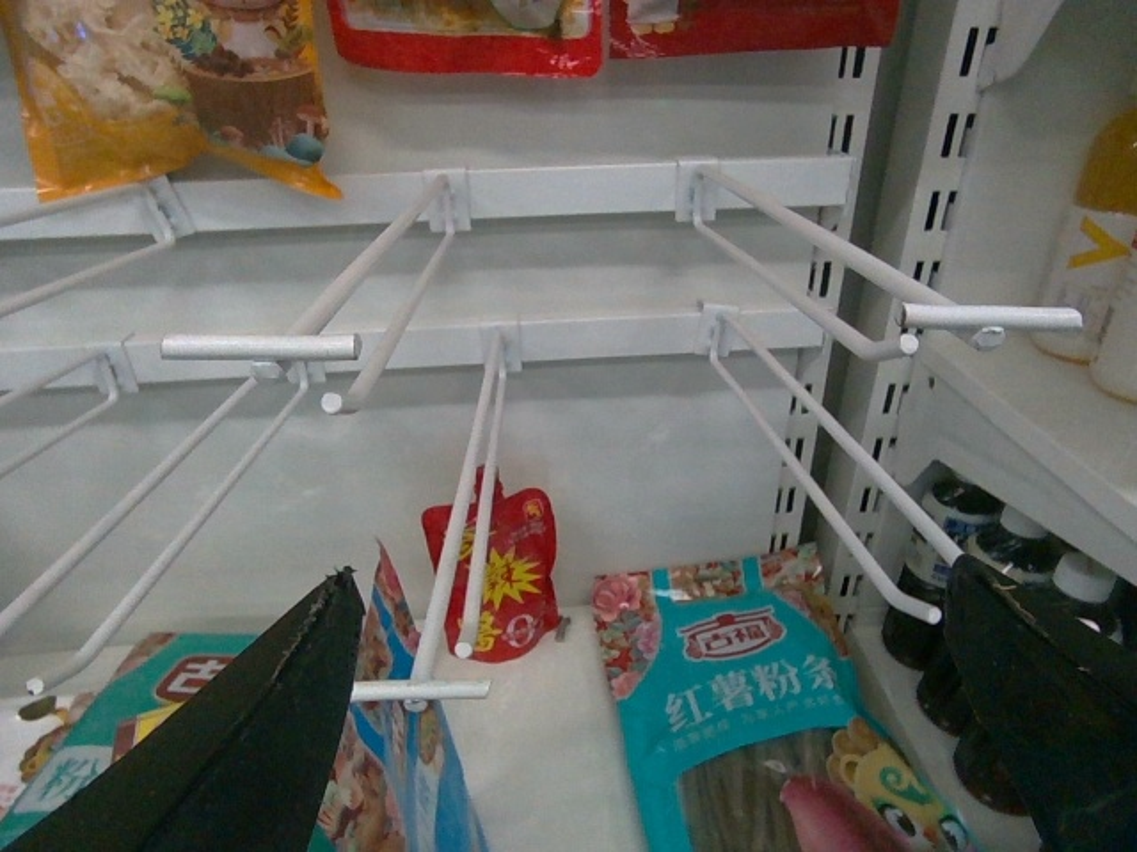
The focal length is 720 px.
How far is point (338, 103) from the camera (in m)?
0.410
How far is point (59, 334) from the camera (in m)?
0.458
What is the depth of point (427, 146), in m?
0.426
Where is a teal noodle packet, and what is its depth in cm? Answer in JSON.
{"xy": [755, 749], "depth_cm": 45.7}
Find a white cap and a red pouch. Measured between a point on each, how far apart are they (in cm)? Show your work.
White cap: at (1084, 577), depth ≈ 42.7 cm
Red pouch: at (649, 27), depth ≈ 38.5 cm
Offset across the image ≈ 40.7 cm
Depth offset = 42.7 - 38.5 = 4.2 cm
Distance = sqrt(offset across the image^2 + depth offset^2) = sqrt(40.7^2 + 4.2^2) = 40.9 cm
